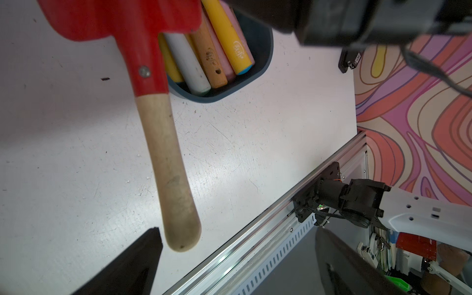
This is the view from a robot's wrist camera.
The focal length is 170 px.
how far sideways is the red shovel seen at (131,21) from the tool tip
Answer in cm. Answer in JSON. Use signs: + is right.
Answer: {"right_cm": -5.1}
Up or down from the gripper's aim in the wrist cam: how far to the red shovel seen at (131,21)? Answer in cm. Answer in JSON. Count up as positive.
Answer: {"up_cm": 10.2}
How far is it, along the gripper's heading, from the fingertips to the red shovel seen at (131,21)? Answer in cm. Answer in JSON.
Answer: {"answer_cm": 3.5}
